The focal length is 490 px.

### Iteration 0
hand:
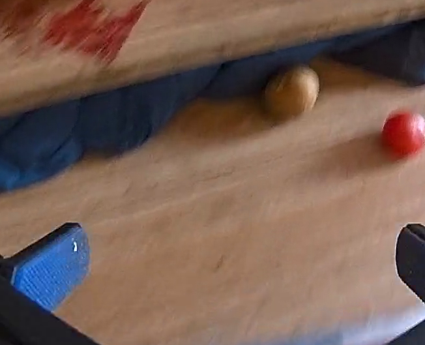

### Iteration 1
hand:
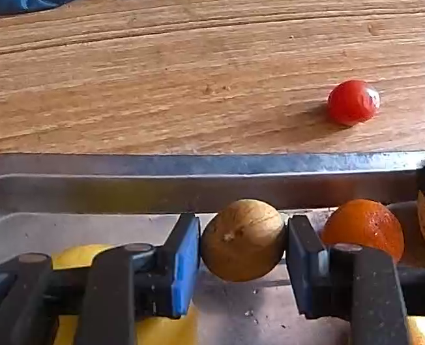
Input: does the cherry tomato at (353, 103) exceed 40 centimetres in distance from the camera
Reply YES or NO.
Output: NO
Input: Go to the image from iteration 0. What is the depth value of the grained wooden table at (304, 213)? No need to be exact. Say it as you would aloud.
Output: twenty-three centimetres
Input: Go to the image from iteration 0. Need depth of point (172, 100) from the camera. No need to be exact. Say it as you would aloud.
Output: twenty-three centimetres
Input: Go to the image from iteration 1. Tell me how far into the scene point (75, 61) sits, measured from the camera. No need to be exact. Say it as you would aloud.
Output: twenty-three centimetres
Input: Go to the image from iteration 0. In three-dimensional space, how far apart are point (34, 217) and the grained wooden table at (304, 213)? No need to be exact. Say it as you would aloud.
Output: thirteen centimetres
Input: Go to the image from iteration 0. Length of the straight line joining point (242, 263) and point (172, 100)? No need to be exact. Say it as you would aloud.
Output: nine centimetres
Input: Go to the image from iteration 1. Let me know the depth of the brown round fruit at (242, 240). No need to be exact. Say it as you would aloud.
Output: fourteen centimetres
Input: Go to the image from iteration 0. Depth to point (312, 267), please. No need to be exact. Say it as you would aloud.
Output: twenty-two centimetres
